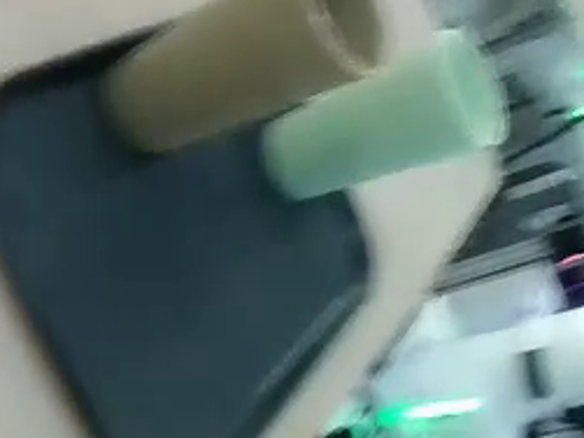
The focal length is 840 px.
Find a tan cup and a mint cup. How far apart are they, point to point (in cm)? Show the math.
Tan cup: at (296, 31), depth ≈ 42.6 cm
Mint cup: at (436, 106), depth ≈ 54.4 cm
Difference in the image plane ≈ 9.8 cm
Depth difference = 54.4 - 42.6 = 11.8 cm
Total distance = sqrt(difference in the image plane^2 + depth difference^2) = sqrt(9.8^2 + 11.8^2) = 15.3 cm
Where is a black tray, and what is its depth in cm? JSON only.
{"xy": [182, 292], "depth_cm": 52.2}
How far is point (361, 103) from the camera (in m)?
0.577
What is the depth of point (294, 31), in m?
0.426
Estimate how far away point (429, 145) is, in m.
0.564
